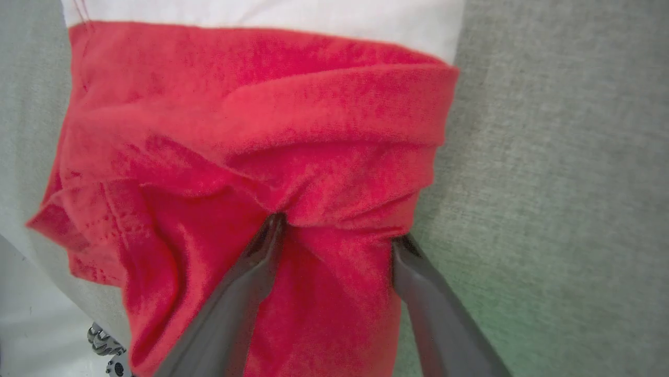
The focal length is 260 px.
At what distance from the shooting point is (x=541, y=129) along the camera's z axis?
7.7 centimetres

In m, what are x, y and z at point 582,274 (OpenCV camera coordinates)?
(0.072, 0.019, 0.073)

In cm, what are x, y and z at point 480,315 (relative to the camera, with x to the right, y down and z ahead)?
(4.7, 3.5, 8.2)

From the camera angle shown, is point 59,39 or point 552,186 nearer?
point 552,186

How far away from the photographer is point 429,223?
8.8 cm

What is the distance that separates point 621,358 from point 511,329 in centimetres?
3.0

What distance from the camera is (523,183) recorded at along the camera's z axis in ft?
0.258

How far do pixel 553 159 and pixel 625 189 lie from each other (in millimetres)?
21

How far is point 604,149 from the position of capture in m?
0.072

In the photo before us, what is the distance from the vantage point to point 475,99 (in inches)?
3.29

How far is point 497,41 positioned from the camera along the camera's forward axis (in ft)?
0.272

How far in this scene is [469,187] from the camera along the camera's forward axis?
3.31 inches

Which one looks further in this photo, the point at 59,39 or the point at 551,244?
the point at 59,39

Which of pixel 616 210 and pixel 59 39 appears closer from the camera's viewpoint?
pixel 616 210

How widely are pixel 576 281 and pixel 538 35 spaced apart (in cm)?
7.6

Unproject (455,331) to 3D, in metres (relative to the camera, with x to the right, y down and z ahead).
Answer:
(0.029, 0.030, 0.062)

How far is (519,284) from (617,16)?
8.7 centimetres

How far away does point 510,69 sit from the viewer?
81 millimetres

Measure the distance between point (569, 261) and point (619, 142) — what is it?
37 mm

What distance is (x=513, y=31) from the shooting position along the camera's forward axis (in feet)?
0.268
